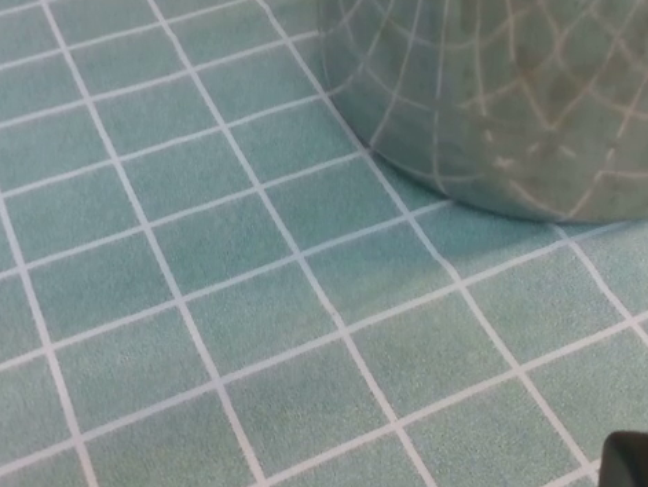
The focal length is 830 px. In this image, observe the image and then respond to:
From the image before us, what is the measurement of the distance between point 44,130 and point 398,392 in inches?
7.56

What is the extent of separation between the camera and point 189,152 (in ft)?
1.159

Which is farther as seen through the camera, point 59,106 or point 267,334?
point 59,106

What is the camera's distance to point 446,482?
10.31 inches

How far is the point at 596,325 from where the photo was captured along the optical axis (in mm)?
299

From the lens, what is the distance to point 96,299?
0.306 metres

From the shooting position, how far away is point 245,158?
351 mm

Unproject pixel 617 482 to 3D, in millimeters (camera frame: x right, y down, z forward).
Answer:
(36, 30, 102)

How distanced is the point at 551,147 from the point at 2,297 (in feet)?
0.669

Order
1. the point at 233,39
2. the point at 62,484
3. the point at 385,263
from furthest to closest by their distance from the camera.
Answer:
the point at 233,39, the point at 385,263, the point at 62,484

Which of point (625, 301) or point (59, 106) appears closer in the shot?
point (625, 301)

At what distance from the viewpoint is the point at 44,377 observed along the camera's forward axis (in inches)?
11.24

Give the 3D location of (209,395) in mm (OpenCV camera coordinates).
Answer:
(-39, 52, 281)

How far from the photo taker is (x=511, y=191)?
1.020ft

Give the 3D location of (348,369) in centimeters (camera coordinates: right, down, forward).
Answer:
(0.9, 4.4, 28.7)

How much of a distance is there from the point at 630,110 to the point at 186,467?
18.6cm

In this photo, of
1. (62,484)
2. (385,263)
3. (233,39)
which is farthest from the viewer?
(233,39)

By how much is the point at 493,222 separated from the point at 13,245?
0.609ft

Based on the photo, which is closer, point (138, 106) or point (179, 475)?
point (179, 475)

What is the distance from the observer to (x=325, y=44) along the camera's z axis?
35.0cm

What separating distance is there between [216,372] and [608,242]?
15.8 centimetres

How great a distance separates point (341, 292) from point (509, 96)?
0.091m

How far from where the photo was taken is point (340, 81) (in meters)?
0.349
